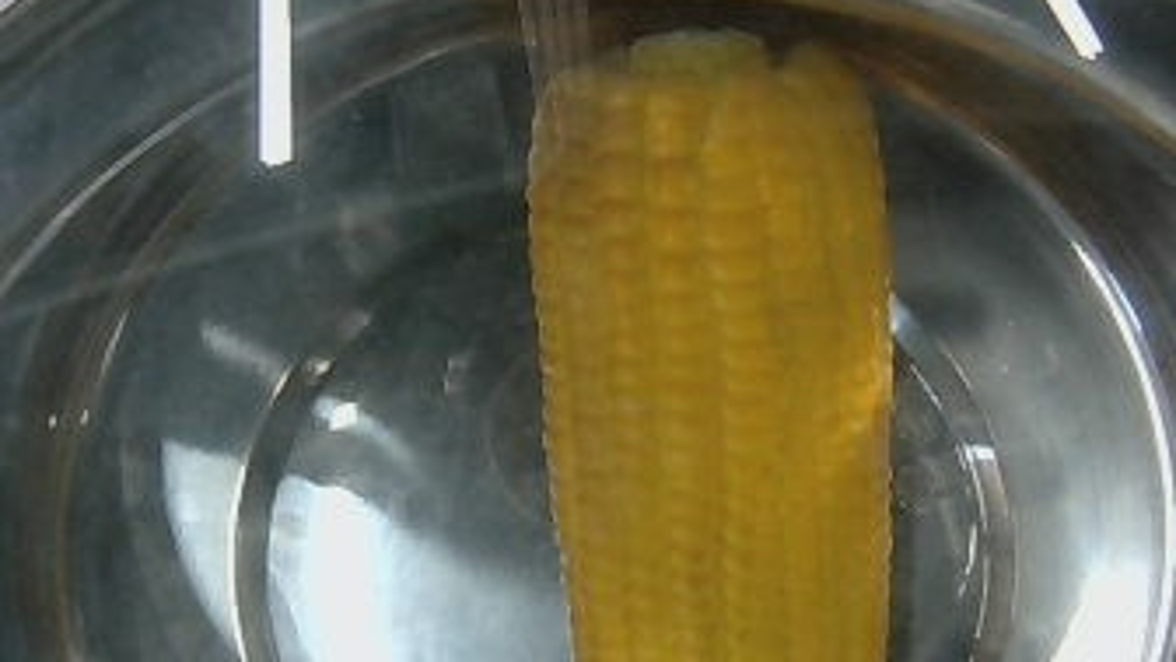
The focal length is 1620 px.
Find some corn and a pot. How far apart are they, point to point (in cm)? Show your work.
Corn: at (712, 264), depth ≈ 21.2 cm
Pot: at (96, 558), depth ≈ 25.2 cm
Difference in the image plane ≈ 10.2 cm
Depth difference = 25.2 - 21.2 = 4.0 cm
Total distance = √(difference in the image plane² + depth difference²) = √(10.2² + 4.0²) = 11.0 cm
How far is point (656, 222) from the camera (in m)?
0.21
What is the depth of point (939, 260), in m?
0.26
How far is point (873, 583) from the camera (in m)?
0.23
